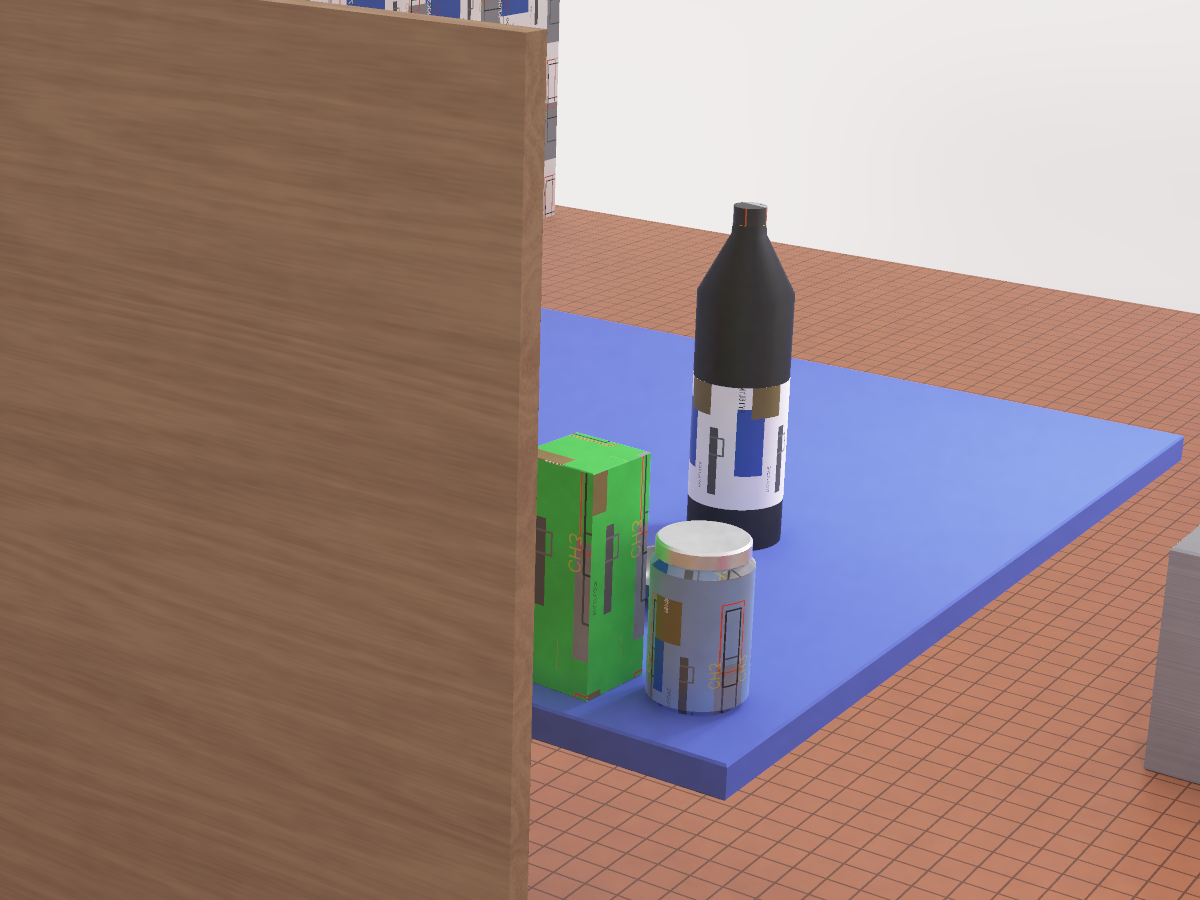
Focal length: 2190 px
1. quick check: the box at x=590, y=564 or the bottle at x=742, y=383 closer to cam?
the box
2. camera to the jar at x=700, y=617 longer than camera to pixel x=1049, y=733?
no
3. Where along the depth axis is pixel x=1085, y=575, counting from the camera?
13.9 feet
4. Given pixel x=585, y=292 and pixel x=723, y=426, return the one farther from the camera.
pixel x=585, y=292
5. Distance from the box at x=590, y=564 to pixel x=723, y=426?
1.2 feet
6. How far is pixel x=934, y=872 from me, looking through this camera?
10.2 feet
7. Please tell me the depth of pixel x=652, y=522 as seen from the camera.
6.7 feet
